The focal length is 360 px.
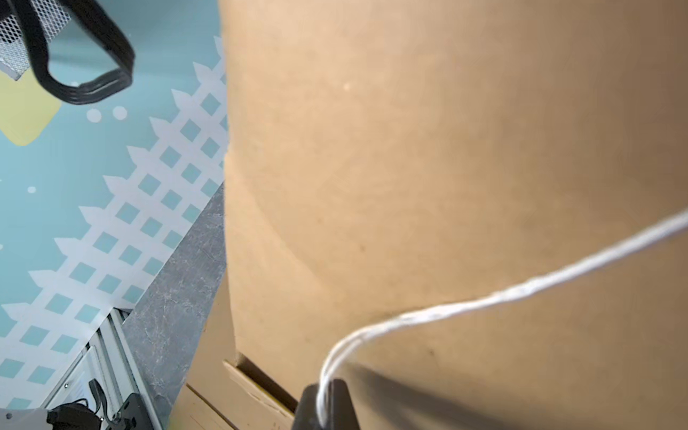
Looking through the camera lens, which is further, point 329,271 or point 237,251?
point 237,251

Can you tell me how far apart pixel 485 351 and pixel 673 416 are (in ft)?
0.097

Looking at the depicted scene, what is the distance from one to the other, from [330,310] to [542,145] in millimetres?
67

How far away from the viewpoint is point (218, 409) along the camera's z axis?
41.9 centimetres

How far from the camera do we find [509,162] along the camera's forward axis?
5.3 cm

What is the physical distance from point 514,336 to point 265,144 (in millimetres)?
61

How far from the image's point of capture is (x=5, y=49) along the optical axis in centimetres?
35.6

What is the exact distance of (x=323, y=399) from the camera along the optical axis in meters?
0.089

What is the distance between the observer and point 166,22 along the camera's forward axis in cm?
57.8

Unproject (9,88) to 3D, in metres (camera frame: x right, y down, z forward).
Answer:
(-0.465, -0.163, 0.470)

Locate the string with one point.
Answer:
[540,283]

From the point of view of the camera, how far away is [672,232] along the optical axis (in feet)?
0.160

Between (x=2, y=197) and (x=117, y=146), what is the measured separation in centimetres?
16.8

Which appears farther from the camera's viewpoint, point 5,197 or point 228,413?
point 5,197

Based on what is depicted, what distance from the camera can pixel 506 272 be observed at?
6.3 cm

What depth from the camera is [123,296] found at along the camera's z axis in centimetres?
65.8

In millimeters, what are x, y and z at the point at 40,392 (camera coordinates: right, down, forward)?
(-539, 294, 609)

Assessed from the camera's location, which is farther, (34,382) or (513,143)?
(34,382)
